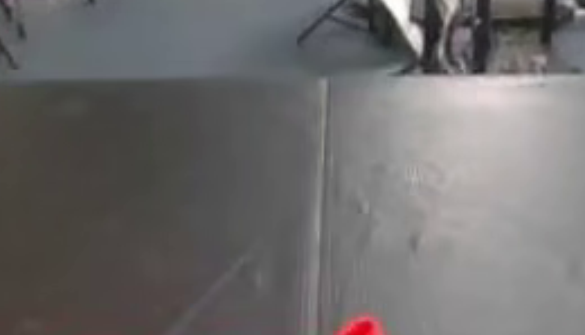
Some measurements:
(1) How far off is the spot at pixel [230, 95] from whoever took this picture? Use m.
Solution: roughly 0.505 m
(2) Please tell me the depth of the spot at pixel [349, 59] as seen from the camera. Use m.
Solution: roughly 3.137 m
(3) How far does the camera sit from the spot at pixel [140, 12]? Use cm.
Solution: roughly 402.6 cm
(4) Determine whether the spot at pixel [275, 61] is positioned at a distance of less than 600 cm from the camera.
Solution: yes
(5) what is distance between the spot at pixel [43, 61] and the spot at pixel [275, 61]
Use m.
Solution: roughly 1.032 m
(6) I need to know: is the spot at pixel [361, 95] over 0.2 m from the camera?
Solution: yes
